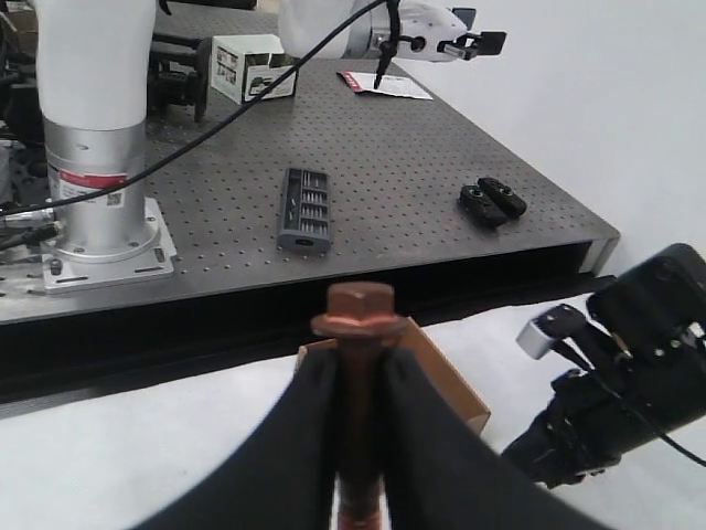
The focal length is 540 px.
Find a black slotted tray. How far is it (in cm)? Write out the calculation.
Location: (306, 209)
Endpoints: (280, 209), (329, 214)
Apparent size = sqrt((329 - 280)^2 + (214 - 209)^2) = 49 px
True size: about 6.4 cm
Distance = focal length * true size / apparent size = 540 * 6.4 / 49 = 70.5 cm
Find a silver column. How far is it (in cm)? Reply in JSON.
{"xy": [94, 133], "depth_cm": 50.9}
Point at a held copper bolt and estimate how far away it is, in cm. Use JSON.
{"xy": [353, 313], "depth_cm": 10.8}
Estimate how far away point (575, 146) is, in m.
0.968
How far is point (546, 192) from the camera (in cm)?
97.6
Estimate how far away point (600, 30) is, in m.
0.896
